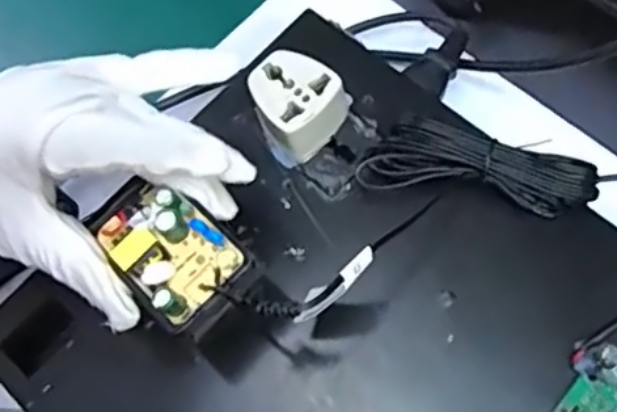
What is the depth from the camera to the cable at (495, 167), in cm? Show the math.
Opposite edges: (365, 151), (598, 190)
Physical size across the line of sight ≈ 10.7 cm
Size in the image = √((598 − 365)² + (190 − 151)²) = 236 px
Focal length ≈ 740 px
Distance = focal length × physical size ÷ size in the image = 740 × 10.7 ÷ 236 = 33.6 cm
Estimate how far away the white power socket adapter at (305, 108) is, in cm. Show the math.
Opposite edges: (257, 65), (329, 143)
Physical size across the line of sight ≈ 5.0 cm
Size in the image = √((329 − 257)² + (143 − 65)²) = 106 px
Distance = focal length × physical size ÷ size in the image = 740 × 5.0 ÷ 106 = 34.9 cm
